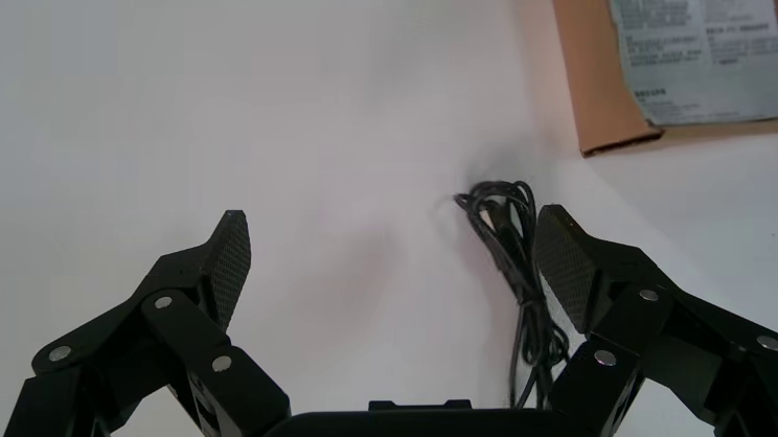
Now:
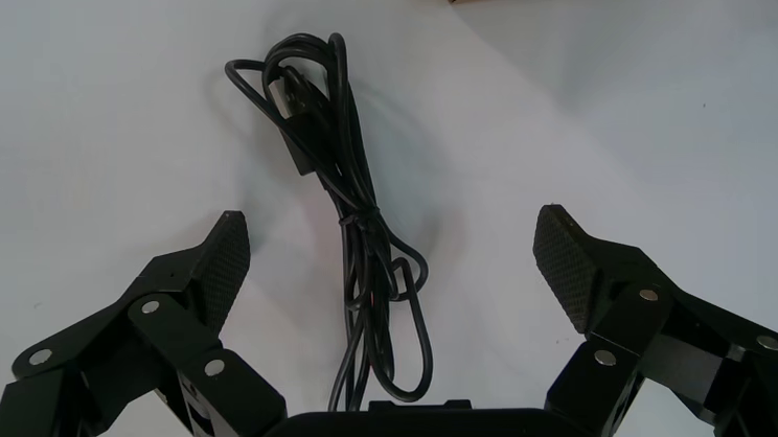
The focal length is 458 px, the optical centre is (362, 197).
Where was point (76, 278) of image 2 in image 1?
[332, 328]
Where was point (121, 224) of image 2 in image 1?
[361, 294]
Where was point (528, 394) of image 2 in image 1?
out of view
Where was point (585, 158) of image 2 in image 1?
[667, 265]
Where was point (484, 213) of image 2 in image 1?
hidden
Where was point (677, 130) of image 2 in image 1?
[736, 247]
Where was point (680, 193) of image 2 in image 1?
[743, 296]
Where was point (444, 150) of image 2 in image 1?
hidden
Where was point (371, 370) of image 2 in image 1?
hidden
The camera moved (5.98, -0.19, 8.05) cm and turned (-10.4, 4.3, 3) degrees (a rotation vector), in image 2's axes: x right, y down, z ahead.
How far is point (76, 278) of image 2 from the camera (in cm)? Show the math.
Same point in image 1: (332, 328)
Lens distortion: small
With the camera's turn undone = (332, 328) rotated by (10.4, -4.3, -3) degrees = (303, 244)
Parallax in x = 303 - 76 = 227 px
Pixels from centre = 303 - 362 = -59 px
Depth = (focal length * move right - pixels from centre * move ahead) / parallax = (458 * 5.98 - (-59) * 8.05) / 227 = (2738.84 - (-474.95)) / 227 = 3213.79 / 227 = 14.2 cm
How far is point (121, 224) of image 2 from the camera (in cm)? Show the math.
Same point in image 1: (361, 294)
Lens distortion: small
With the camera's turn undone = (361, 294) rotated by (10.4, -4.3, -3) degrees = (330, 210)
Parallax in x = 330 - 121 = 209 px
Pixels from centre = 330 - 362 = -32 px
Depth = (focal length * move right - pixels from centre * move ahead) / parallax = (458 * 5.98 - (-32) * 8.05) / 209 = (2738.84 - (-257.6)) / 209 = 2996.44 / 209 = 14.3 cm
